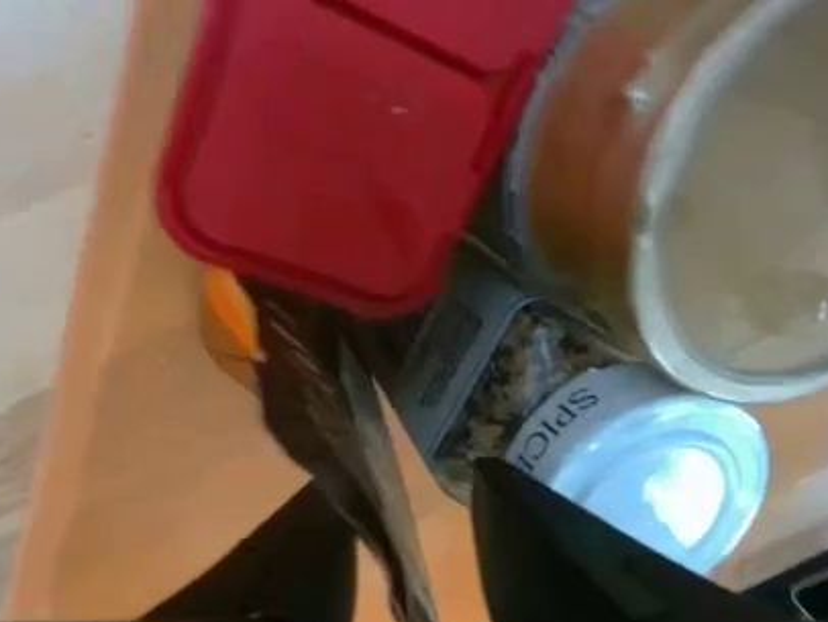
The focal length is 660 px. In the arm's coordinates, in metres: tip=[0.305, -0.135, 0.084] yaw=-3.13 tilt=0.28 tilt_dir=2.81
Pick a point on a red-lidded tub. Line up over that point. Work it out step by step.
Red-lidded tub: at (341, 141)
Going straight down, the gripper lands at: (311, 301)
Offset right in the image ≈ -0.010 m (as if seen from straight overhead; perspective puts the point's pixel right of the landing spot)
Offset up in the image ≈ 0.053 m
Image right, in the arm's axes = (cos(yaw), sin(yaw)) = (cos(-3.13), sin(-3.13)) = (-1.000, -0.012)
Image up, in the arm's axes = (-sin(yaw), cos(yaw)) = (0.012, -1.000)
Move = offset right · image right + offset up · image up = -0.010 · (-1.000, -0.012) + 0.053 · (0.012, -1.000) = (0.011, -0.053) m
Goal = tip + move = (0.305, -0.135) + (0.011, -0.053) = (0.316, -0.188) m
Length of the move = √(0.011² + (-0.053)²) = 0.054 m
Lined up before the move (within 0.02 m)? 0.054 ≥ 0.02, so no
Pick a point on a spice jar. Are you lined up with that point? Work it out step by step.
Spice jar: at (602, 427)
Going straight down, the gripper lands at: (311, 301)
Offset right in the image ≈ 0.022 m
Offset up in the image ≈ 0.015 m (as if seen from straight overhead; perspective puts the point's pixel below the landing spot)
Image right, in the arm's axes = (cos(yaw), sin(yaw)) = (cos(-3.13), sin(-3.13)) = (-1.000, -0.012)
Image up, in the arm's axes = (-sin(yaw), cos(yaw)) = (0.012, -1.000)
Move = offset right · image right + offset up · image up = 0.022 · (-1.000, -0.012) + 0.015 · (0.012, -1.000) = (-0.022, -0.015) m
Goal = tip + move = (0.305, -0.135) + (-0.022, -0.015) = (0.283, -0.150) m
Length of the move = √((-0.022)² + (-0.015)²) = 0.027 m
Lined up (within 0.02 m)? 0.027 ≥ 0.02, so no
